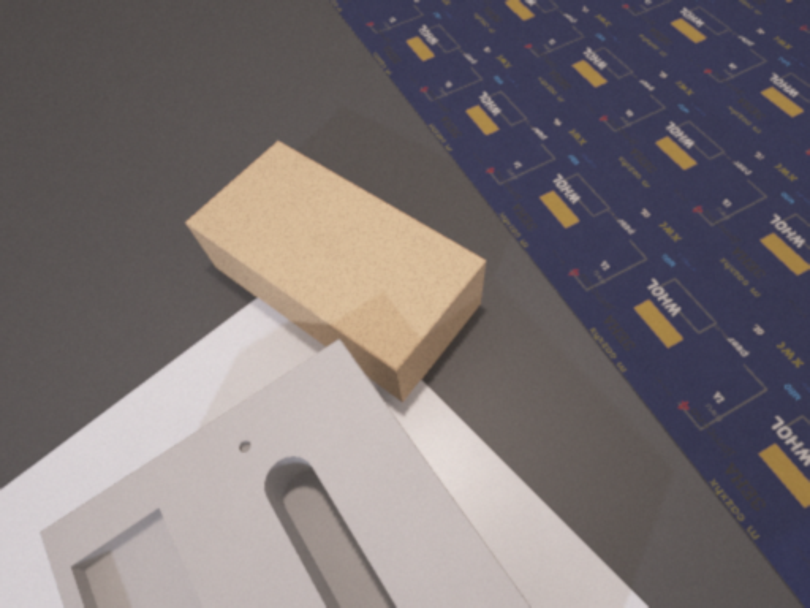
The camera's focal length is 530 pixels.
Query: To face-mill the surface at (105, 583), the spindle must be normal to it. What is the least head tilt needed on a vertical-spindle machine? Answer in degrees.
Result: 0 degrees.
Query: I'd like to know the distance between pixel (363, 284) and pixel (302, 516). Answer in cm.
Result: 11 cm.
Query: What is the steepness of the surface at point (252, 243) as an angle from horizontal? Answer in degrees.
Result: 0 degrees.
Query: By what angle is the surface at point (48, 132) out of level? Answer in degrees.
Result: 0 degrees.
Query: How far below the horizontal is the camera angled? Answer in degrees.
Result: 61 degrees.
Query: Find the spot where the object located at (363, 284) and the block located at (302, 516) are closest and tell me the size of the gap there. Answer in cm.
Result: 1 cm.
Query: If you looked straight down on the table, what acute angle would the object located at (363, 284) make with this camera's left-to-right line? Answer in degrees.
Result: 38 degrees.
